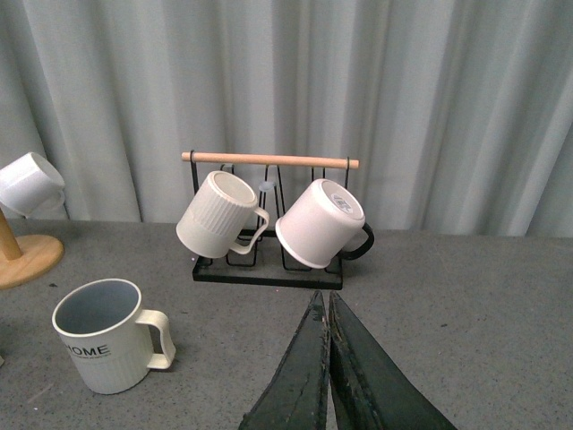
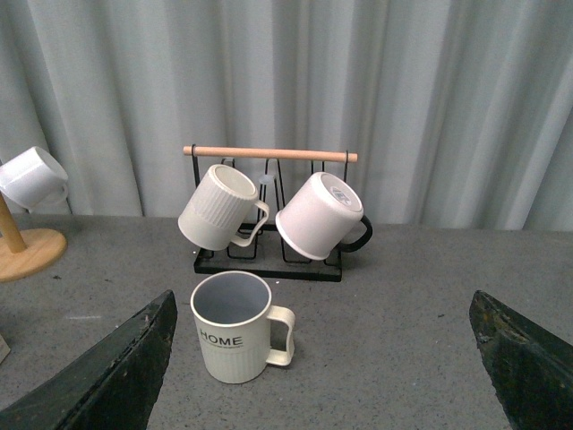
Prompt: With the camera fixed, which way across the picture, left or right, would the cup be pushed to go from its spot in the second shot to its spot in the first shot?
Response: Left.

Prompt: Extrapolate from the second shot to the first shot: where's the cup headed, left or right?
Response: Left.

